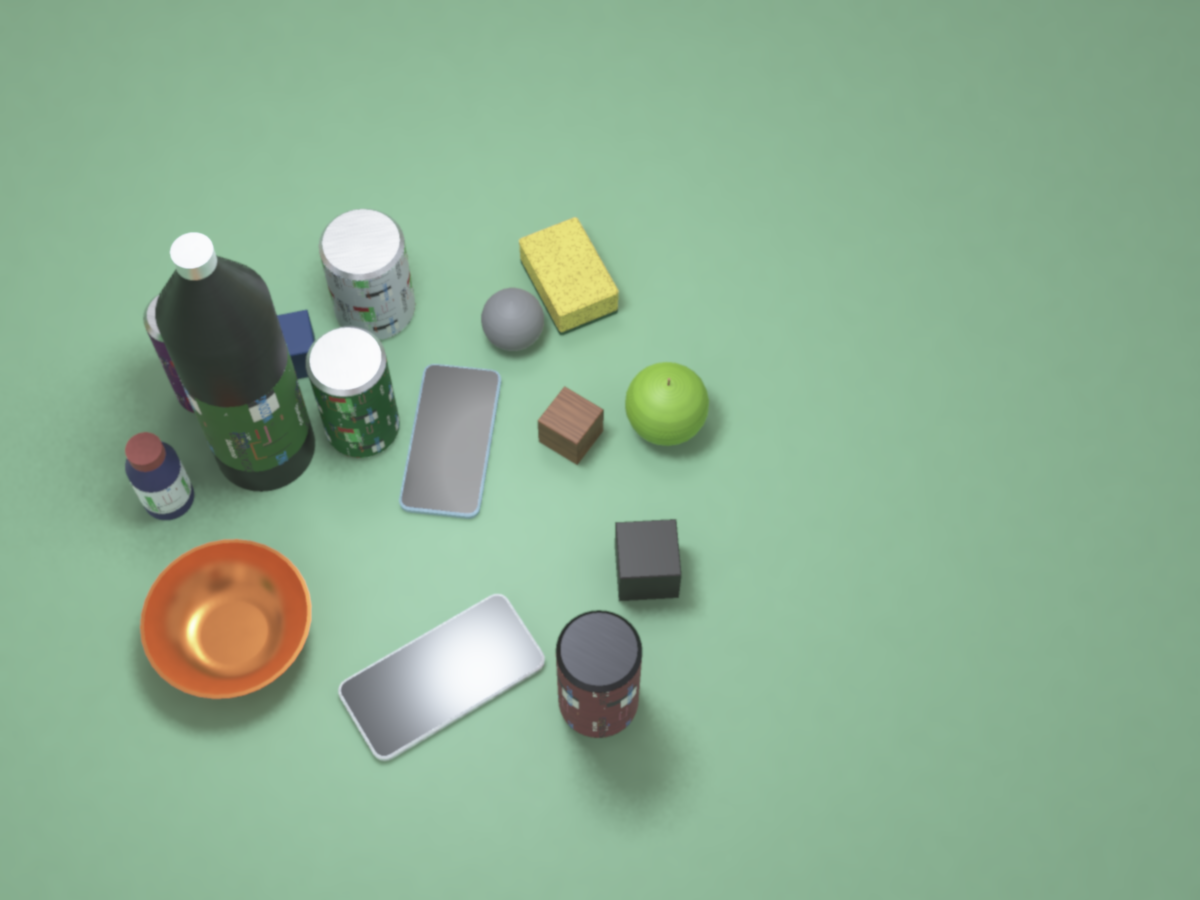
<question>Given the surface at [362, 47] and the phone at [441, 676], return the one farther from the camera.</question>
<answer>the surface at [362, 47]</answer>
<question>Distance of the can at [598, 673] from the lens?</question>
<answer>1.28 meters</answer>
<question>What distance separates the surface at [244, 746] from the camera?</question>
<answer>1.38 meters</answer>
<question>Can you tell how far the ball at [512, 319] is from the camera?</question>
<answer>1.50 meters</answer>
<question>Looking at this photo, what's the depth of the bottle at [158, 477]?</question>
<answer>1.41 meters</answer>
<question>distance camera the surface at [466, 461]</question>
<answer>1.49 meters</answer>
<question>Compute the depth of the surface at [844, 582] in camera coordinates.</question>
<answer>1.45 meters</answer>
